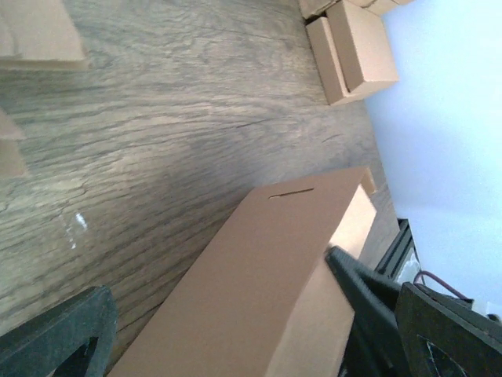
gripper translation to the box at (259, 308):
Right: 0.2 cm, down: 5.4 cm, forward: 5.1 cm.
